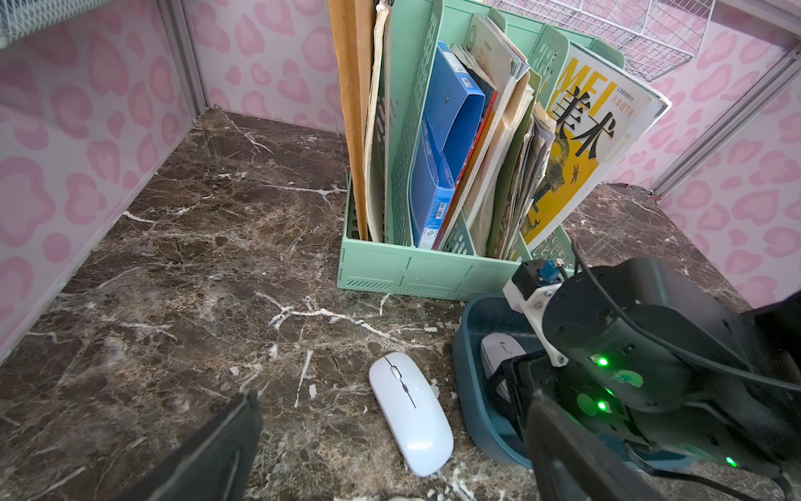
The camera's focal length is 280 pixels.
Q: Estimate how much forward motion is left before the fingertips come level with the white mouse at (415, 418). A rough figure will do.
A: 11 centimetres.
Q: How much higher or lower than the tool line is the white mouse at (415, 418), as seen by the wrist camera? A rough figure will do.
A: 18 centimetres down.
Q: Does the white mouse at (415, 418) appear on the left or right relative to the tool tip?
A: Right.
